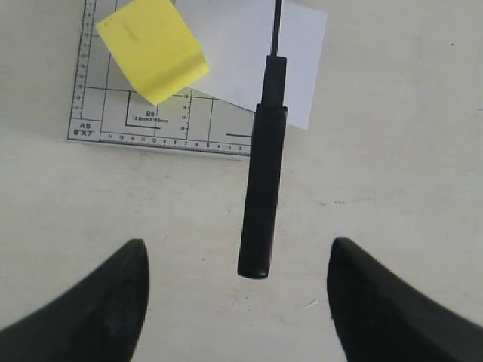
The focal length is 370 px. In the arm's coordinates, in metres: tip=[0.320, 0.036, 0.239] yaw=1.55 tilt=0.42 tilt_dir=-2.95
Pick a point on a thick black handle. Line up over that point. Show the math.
Thick black handle: at (270, 118)
Going straight down, the gripper lands at: (250, 232)
Error right in the image ≈ 0.011 m
Error up in the image ≈ 0.065 m
Image right, in the arm's axes = (cos(yaw), sin(yaw)) = (cos(1.55), sin(1.55)) = (0.021, 1.000)
Image up, in the arm's axes = (-sin(yaw), cos(yaw)) = (-1.000, 0.021)
Move = error right × image right + error up × image up = 0.011 × (0.021, 1.000) + 0.065 × (-1.000, 0.021) = (-0.065, 0.012) m
Target = tip + move = (0.320, 0.036) + (-0.065, 0.012) = (0.255, 0.048) m
Distance to move = √((-0.065)² + 0.012²) = 0.066 m
Already lined up (within 0.02 m)? 0.066 ≥ 0.02, so no
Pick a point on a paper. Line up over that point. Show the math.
Paper: at (156, 52)
Going straight down, the gripper lands at: (250, 232)
Error right in the image ≈ -0.078 m
Error up in the image ≈ 0.125 m
Image right, in the arm's axes = (cos(yaw), sin(yaw)) = (cos(1.55), sin(1.55)) = (0.021, 1.000)
Image up, in the arm's axes = (-sin(yaw), cos(yaw)) = (-1.000, 0.021)
Move = error right × image right + error up × image up = -0.078 × (0.021, 1.000) + 0.125 × (-1.000, 0.021) = (-0.127, -0.075) m
Target = tip + move = (0.320, 0.036) + (-0.127, -0.075) = (0.193, -0.039) m
Distance to move = √((-0.127)² + (-0.075)²) = 0.147 m
Already lined up (within 0.02 m)? 0.147 ≥ 0.02, so no
